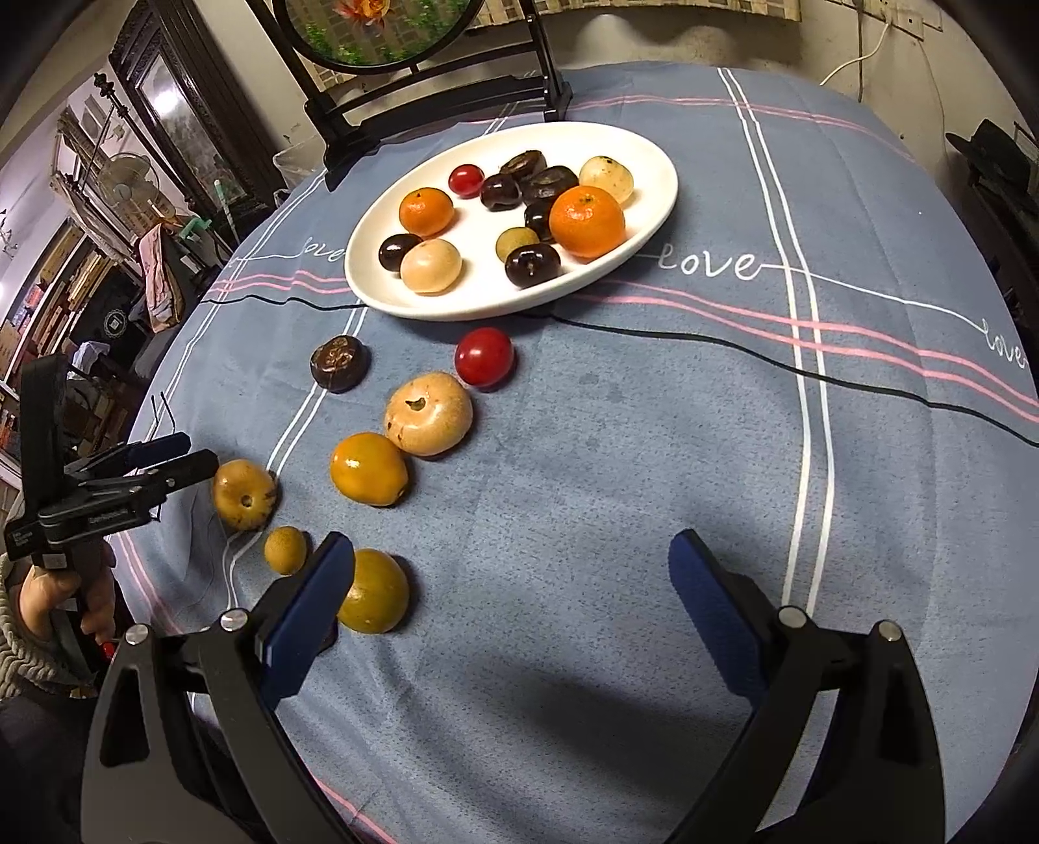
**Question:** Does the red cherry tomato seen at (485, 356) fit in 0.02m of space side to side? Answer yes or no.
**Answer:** No

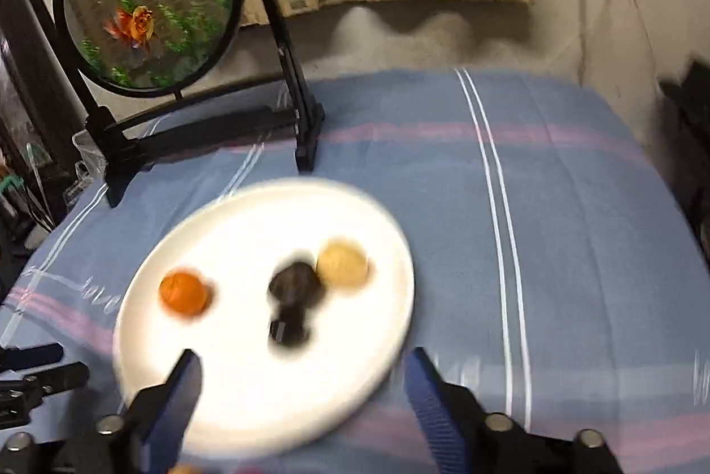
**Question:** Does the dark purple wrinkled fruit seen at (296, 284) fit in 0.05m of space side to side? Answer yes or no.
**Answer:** Yes

